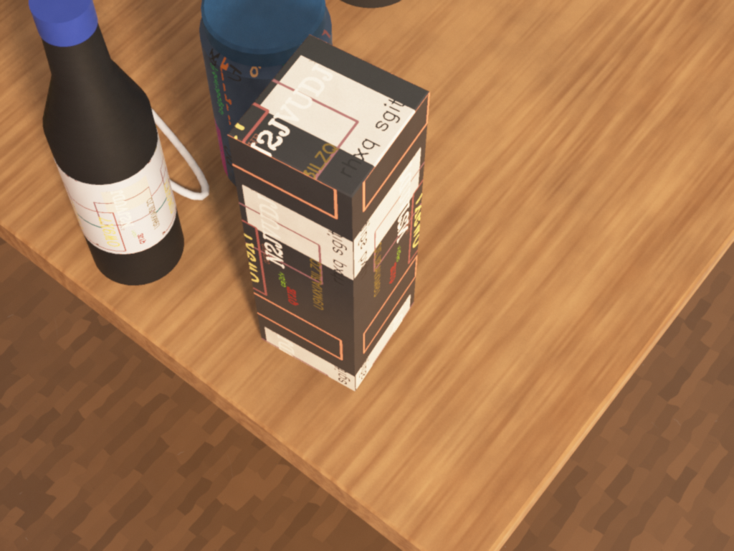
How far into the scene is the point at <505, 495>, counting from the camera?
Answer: Around 27.4 inches.
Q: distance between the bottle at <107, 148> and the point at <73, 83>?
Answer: ~1.8 inches
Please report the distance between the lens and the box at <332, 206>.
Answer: Roughly 22.0 inches from the viewpoint.
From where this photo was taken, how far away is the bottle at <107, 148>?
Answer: Close to 25.2 inches.
